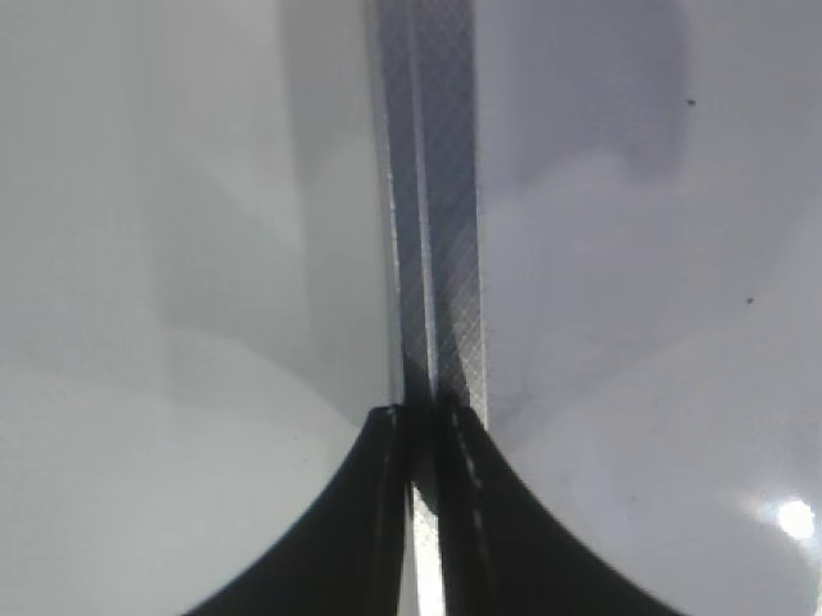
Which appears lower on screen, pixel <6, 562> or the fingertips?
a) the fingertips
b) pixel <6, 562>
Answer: b
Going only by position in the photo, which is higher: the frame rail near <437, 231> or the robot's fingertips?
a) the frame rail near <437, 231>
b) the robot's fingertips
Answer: a
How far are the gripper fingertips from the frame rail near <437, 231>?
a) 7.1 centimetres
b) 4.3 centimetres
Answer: b
